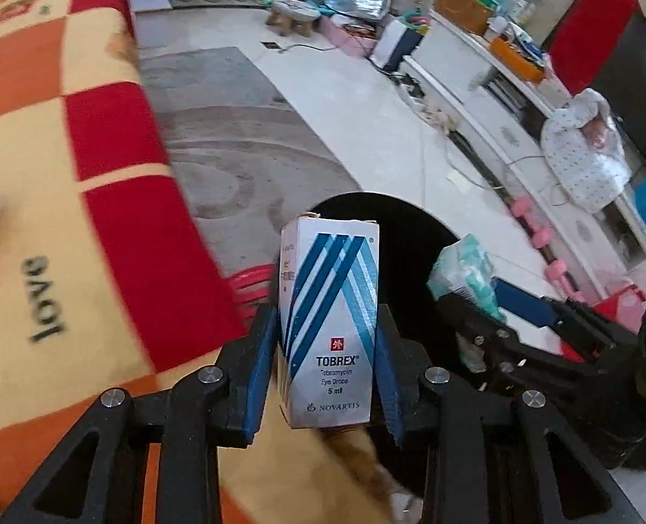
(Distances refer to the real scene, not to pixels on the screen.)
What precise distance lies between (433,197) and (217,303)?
1084 millimetres

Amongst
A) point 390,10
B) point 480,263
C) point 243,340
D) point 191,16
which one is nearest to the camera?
point 243,340

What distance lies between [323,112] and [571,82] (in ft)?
3.85

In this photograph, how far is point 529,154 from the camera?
1173mm

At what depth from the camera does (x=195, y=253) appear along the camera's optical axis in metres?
0.20

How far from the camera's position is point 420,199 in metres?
1.10

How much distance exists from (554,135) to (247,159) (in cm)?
117.1

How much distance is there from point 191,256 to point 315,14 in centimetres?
177.3

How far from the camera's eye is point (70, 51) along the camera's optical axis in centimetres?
23.8

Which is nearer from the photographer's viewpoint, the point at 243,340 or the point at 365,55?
the point at 243,340

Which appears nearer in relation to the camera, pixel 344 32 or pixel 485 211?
pixel 485 211

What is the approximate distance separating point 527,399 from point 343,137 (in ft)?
3.79

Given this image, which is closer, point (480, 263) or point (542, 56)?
point (480, 263)

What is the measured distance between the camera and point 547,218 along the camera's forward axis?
118.9 cm

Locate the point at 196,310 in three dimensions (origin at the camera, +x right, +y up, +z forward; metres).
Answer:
(-0.072, -0.029, 0.178)

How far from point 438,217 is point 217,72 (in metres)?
0.99

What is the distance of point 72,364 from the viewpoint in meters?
0.13

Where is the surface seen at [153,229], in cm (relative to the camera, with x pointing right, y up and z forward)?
(-10.9, 1.9, 19.1)

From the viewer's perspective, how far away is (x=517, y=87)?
111.2 cm

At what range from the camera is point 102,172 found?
0.19 m

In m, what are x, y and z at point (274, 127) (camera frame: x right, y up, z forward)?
(-0.162, 0.443, 1.014)

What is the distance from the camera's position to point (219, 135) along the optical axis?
914mm

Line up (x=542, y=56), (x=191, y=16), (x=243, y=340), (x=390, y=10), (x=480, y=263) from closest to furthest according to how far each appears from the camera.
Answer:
1. (x=243, y=340)
2. (x=480, y=263)
3. (x=542, y=56)
4. (x=191, y=16)
5. (x=390, y=10)
